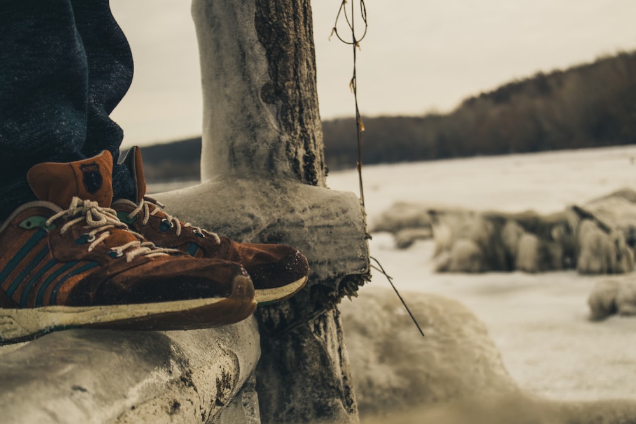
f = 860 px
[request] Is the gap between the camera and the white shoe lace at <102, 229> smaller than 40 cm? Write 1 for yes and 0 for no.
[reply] 0
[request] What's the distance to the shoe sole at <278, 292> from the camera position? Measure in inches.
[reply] Maybe 37.3 in.
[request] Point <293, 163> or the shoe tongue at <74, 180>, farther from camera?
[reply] Looks like point <293, 163>.
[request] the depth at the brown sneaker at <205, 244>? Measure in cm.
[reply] Approximately 96.7 cm.
